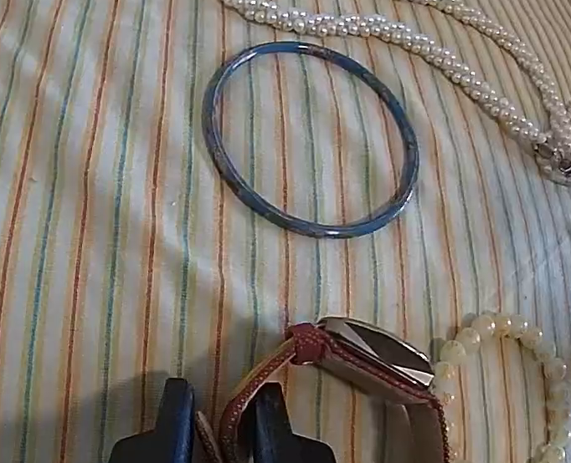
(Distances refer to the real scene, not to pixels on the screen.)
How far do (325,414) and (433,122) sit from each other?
108mm

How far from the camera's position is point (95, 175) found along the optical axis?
0.128 meters

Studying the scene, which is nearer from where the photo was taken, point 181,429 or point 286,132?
point 181,429

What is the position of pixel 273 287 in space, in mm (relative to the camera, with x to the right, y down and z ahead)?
(-3, 14, 135)

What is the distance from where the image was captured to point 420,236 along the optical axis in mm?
158

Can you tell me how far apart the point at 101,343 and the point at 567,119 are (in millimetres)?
205

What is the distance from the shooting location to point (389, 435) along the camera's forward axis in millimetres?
129

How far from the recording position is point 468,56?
202 mm

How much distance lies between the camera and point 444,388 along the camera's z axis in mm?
138

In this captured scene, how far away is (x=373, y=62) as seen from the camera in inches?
7.10

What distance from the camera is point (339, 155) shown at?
0.157 m

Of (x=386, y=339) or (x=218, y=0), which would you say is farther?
(x=218, y=0)

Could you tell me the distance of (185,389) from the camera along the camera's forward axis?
109 mm

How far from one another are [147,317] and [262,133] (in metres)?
0.064

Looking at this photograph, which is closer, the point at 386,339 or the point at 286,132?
the point at 386,339

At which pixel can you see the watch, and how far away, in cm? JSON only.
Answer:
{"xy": [349, 399], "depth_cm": 13.0}

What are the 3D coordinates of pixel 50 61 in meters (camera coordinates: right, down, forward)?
(-0.068, -0.052, 0.136)

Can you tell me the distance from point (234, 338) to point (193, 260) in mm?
22
